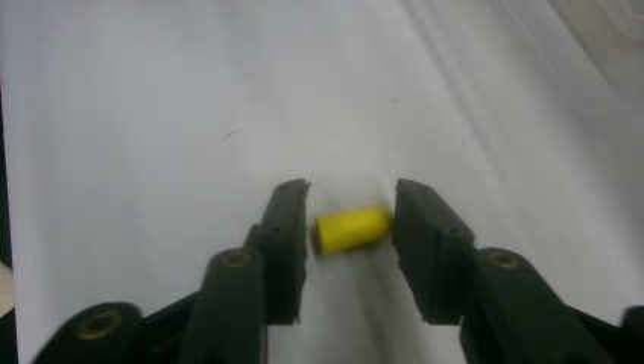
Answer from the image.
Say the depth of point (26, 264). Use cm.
11.0 cm.
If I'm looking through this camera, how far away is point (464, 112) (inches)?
5.0 in.
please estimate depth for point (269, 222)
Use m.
0.073 m.
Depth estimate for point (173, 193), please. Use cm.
11.7 cm.
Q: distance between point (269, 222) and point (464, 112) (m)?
0.092 m.
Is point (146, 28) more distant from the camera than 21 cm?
No.
